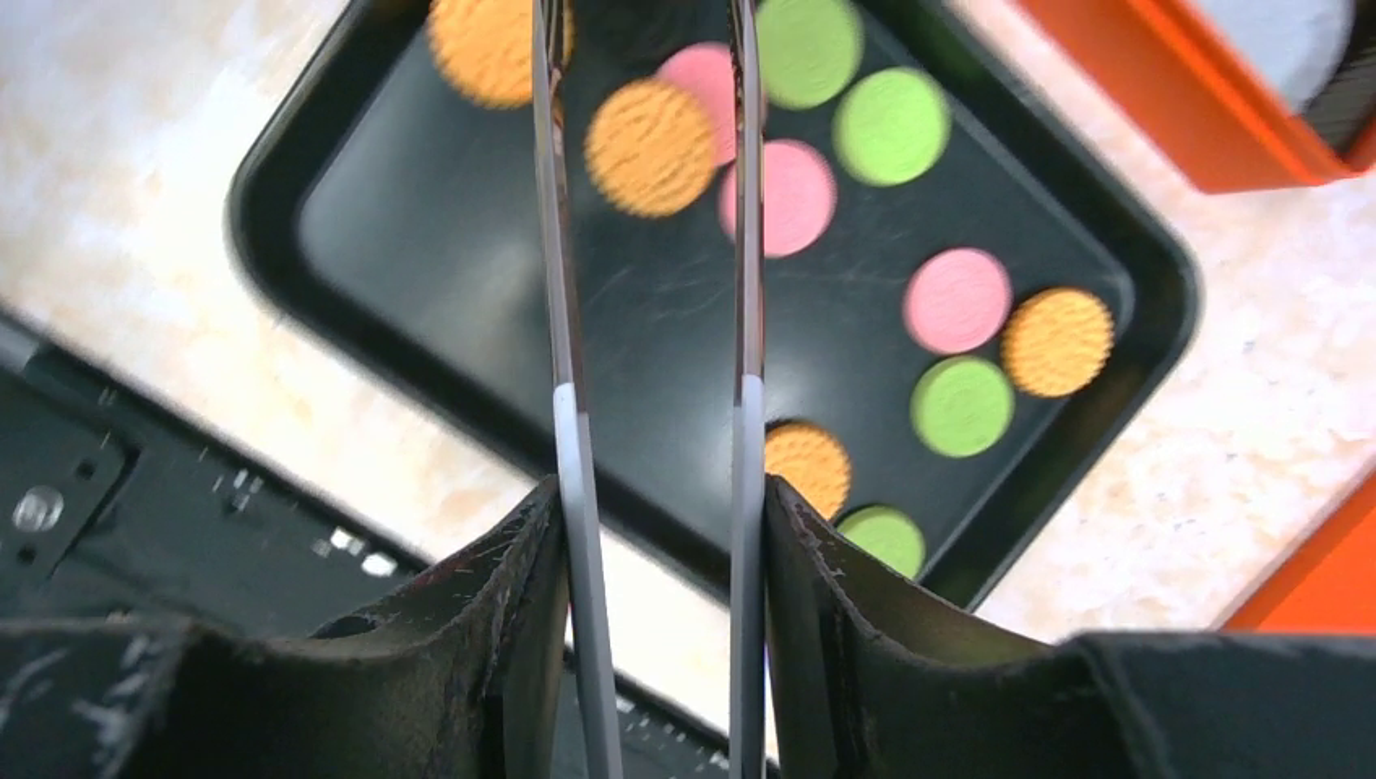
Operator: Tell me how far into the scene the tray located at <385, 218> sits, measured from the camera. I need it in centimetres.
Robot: 26.8 cm
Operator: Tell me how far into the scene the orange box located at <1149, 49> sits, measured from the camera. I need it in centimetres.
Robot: 26.2 cm
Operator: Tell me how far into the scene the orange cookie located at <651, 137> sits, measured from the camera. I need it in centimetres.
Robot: 26.1 cm
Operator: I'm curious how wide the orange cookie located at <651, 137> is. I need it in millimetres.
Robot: 48 mm
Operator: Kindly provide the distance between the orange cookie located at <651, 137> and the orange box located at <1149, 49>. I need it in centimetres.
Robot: 19.1 cm
